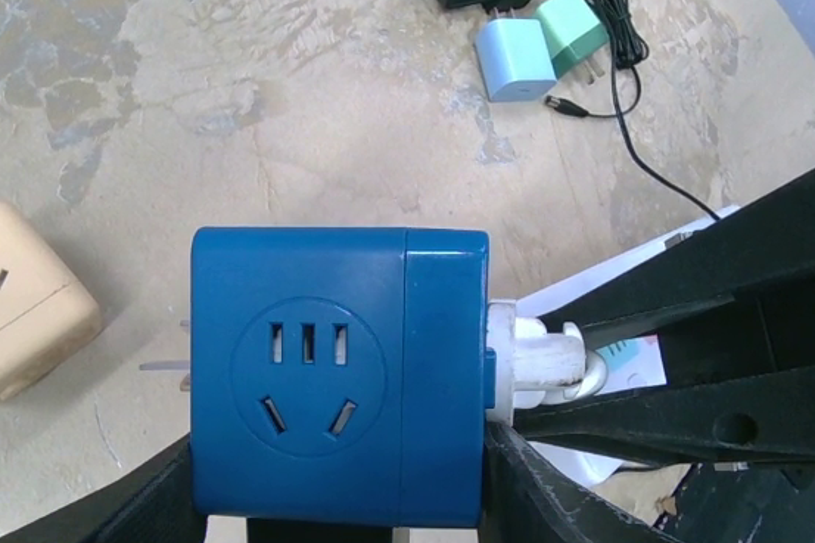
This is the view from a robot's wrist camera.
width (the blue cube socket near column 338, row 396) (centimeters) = 5.8
